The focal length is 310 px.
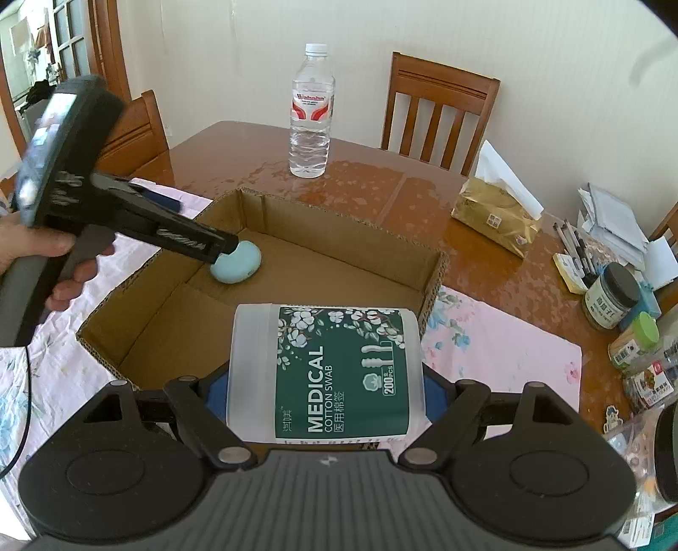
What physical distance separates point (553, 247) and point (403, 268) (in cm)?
32.1

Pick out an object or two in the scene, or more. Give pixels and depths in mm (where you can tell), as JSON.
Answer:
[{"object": "cotton swab jar", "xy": [325, 373], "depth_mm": 114}, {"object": "cardboard box", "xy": [432, 271]}]

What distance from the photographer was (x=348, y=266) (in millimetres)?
357

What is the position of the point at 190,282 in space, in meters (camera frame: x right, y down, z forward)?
(-0.153, -0.010, 0.328)

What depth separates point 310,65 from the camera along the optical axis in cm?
36.0

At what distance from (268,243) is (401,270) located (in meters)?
0.159

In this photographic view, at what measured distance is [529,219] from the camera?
0.366m

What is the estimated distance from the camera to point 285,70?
1092 millimetres

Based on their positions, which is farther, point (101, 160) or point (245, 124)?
point (245, 124)

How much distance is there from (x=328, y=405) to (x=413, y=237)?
1.139 feet

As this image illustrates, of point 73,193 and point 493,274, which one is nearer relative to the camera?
point 73,193

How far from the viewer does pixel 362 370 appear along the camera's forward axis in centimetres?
11.5

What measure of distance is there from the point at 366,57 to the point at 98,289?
115.1 centimetres

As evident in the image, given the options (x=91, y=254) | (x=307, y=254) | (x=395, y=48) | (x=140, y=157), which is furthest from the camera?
(x=395, y=48)

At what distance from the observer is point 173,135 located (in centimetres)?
160.5

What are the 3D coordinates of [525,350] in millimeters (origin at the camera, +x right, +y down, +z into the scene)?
(226, 68, 305)

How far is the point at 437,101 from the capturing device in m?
0.913

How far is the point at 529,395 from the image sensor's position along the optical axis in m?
0.076
